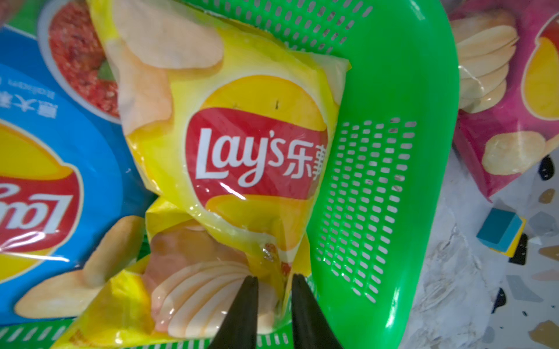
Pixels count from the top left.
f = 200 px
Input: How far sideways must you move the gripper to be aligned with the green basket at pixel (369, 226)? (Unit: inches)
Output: Around 3.0in to the right.
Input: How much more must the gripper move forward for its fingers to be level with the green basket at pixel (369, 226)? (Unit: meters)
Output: Close to 0.062m.
